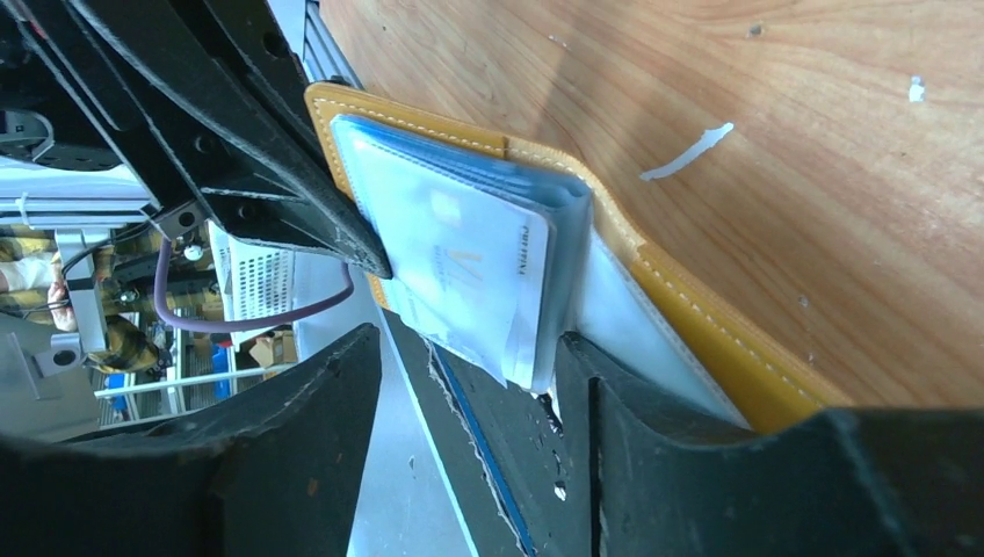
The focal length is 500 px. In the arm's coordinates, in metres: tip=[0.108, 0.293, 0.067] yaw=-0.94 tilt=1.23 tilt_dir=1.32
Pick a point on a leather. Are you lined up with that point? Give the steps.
Leather: at (776, 391)
Where the gripper would land if lowered straight down: (481, 334)
Offset right in the image ≈ 0.082 m
Offset up in the image ≈ 0.001 m
Image right, in the arm's axes = (cos(yaw), sin(yaw)) = (cos(-0.94), sin(-0.94)) = (0.590, -0.808)
Image up, in the arm's axes = (-sin(yaw), cos(yaw)) = (0.808, 0.590)
Move = offset right · image right + offset up · image up = 0.082 · (0.590, -0.808) + 0.001 · (0.808, 0.590) = (0.049, -0.066) m
New position = tip + move = (0.108, 0.293) + (0.049, -0.066) = (0.157, 0.227) m
Distance to move = √(0.049² + (-0.066)²) = 0.082 m
Lined up (within 0.02 m)? 0.082 ≥ 0.02, so no
